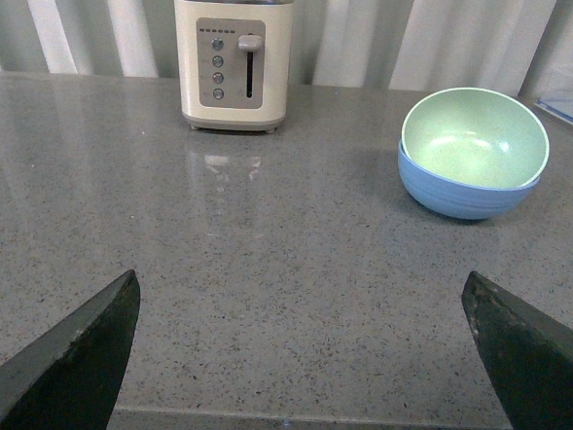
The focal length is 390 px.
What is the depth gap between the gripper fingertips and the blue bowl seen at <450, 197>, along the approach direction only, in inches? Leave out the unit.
9
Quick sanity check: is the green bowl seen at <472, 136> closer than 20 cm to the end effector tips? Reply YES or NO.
NO.
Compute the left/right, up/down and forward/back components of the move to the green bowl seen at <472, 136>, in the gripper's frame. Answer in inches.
right 9, then down 3, then forward 13
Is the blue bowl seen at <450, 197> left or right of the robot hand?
right
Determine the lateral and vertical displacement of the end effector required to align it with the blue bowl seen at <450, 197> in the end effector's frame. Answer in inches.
right 6, then down 4
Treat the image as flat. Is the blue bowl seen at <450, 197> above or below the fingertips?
Above.
